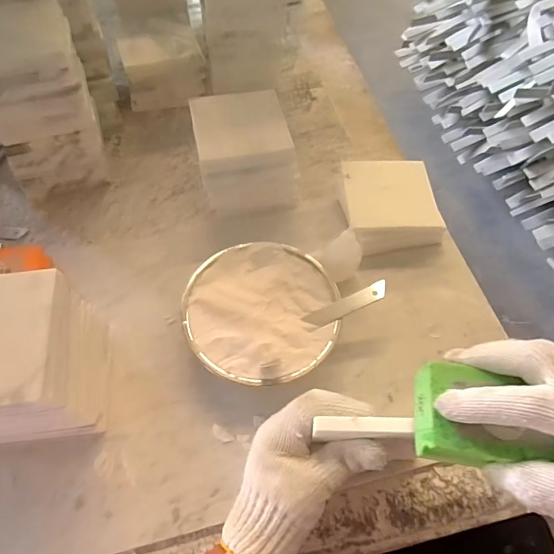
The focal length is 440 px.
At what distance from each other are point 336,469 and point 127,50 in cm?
53.6

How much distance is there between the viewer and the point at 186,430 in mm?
402

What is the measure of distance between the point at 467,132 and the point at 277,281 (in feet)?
4.760

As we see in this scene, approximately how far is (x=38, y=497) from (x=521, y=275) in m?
1.472

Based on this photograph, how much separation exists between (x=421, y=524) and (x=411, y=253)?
27.2 cm

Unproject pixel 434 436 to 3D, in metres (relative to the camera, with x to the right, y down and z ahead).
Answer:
(0.098, 0.099, 0.275)

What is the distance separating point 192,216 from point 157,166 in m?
0.099

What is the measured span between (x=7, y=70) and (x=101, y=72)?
176mm

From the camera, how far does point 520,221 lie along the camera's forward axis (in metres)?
1.472

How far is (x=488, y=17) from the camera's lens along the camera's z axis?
1.468 metres

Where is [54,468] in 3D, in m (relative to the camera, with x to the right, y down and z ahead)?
(-0.195, 0.167, 0.382)

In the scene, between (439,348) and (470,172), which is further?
(470,172)

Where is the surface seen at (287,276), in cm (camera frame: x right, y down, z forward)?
(1.1, -0.1, 44.5)

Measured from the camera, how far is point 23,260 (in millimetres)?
454

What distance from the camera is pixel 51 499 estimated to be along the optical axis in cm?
37.2

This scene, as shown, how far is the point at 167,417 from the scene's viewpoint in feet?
1.337

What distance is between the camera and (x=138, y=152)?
59.6cm

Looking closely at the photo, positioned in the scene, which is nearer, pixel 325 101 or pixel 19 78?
pixel 19 78

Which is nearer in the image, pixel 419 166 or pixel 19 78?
pixel 19 78

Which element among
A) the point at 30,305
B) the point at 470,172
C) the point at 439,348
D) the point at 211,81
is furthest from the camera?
the point at 470,172

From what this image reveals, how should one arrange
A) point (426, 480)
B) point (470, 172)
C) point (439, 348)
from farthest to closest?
point (470, 172), point (439, 348), point (426, 480)

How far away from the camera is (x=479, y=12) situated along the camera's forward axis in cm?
148.9

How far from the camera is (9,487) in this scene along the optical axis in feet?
1.241
